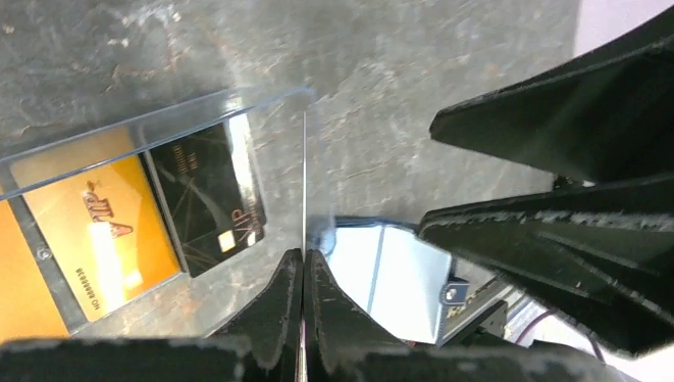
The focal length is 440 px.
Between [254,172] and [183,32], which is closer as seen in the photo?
[183,32]

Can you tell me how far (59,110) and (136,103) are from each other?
3.5 centimetres

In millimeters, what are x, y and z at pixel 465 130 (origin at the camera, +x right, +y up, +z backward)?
(53, 25, -187)

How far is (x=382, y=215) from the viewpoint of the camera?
38.8cm

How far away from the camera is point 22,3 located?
17.7 cm

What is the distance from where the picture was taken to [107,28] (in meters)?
0.20

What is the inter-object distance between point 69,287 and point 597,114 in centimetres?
24.4

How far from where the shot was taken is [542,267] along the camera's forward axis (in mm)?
150

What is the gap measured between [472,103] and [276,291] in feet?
0.38

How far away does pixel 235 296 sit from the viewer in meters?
0.28

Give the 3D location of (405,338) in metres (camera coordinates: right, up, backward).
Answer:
(0.059, -0.129, -0.386)

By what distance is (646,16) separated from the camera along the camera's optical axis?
60.9 cm

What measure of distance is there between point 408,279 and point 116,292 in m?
0.23

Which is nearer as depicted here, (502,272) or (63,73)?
(502,272)

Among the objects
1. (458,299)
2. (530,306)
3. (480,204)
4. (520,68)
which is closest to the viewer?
(480,204)

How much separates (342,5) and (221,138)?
0.14 m

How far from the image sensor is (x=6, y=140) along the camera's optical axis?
18.0 cm

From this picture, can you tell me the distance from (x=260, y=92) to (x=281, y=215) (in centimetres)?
8.3

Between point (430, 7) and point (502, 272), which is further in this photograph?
point (430, 7)

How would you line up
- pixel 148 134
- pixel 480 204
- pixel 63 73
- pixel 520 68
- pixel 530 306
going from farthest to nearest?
pixel 530 306 → pixel 520 68 → pixel 148 134 → pixel 63 73 → pixel 480 204

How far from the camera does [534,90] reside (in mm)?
168

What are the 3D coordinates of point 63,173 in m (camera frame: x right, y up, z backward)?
(-0.126, 0.008, -0.195)

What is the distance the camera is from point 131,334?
23.5 cm
